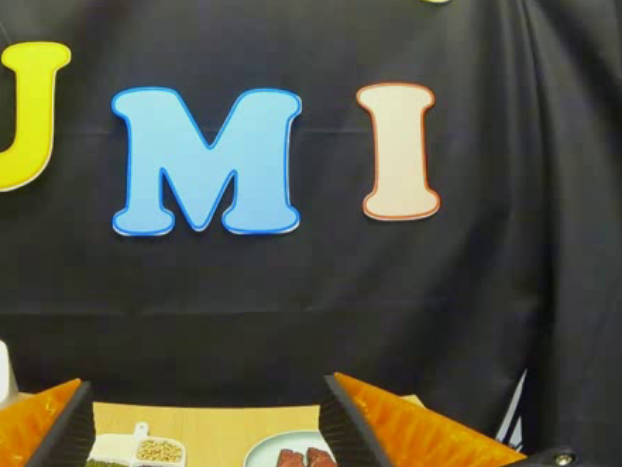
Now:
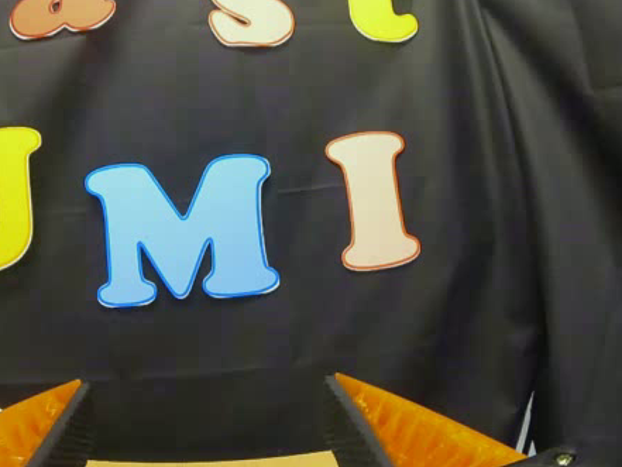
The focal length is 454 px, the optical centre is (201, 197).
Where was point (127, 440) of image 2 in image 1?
[129, 377]
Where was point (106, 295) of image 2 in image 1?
[122, 222]
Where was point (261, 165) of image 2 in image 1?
[293, 103]
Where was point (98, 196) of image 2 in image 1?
[123, 118]
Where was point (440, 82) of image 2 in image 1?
[474, 47]
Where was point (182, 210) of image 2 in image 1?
[209, 140]
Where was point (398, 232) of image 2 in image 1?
[420, 185]
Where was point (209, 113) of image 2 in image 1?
[245, 46]
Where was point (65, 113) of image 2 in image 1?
[98, 33]
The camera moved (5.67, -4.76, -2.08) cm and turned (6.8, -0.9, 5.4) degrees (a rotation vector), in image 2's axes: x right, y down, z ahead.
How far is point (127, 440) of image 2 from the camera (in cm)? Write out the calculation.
Match in image 1: (129, 377)
Lens distortion: too large to triangulate
Estimated depth ≈ 78.8 cm
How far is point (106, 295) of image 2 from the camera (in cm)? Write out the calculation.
Match in image 1: (122, 222)
Lens distortion: too large to triangulate
Estimated depth ≈ 81.0 cm
